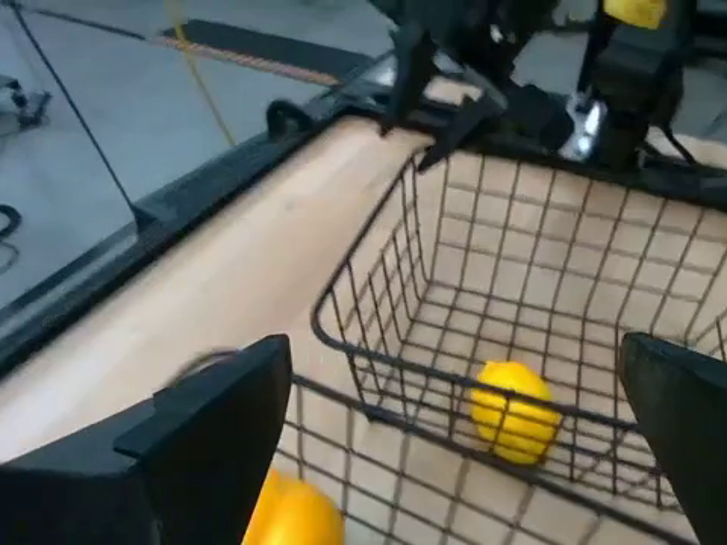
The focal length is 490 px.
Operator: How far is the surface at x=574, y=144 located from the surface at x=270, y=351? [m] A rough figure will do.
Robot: 0.57
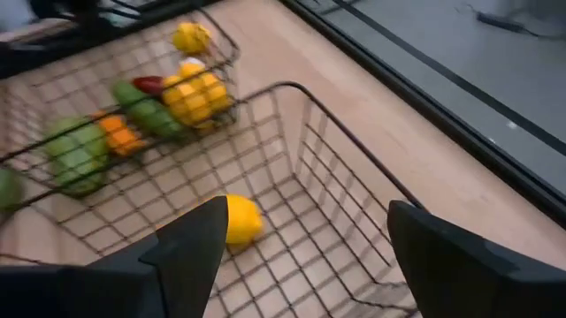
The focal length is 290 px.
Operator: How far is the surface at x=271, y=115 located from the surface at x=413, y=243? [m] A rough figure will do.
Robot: 0.36
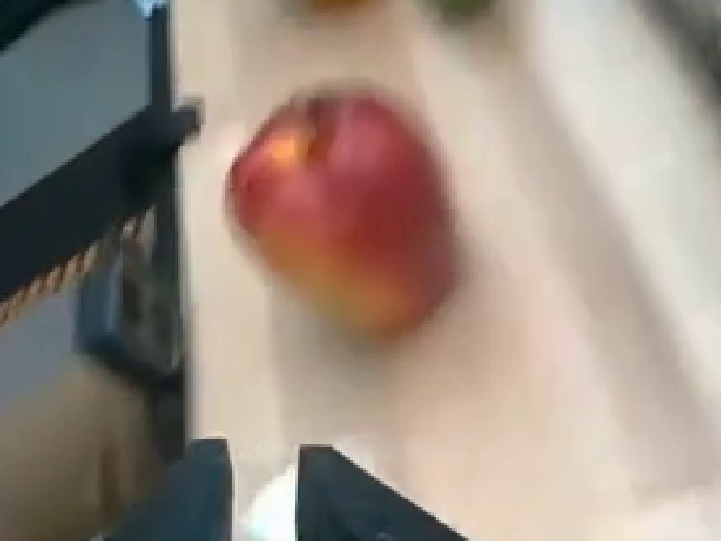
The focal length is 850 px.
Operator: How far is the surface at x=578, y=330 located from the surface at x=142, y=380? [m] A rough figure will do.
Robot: 0.18
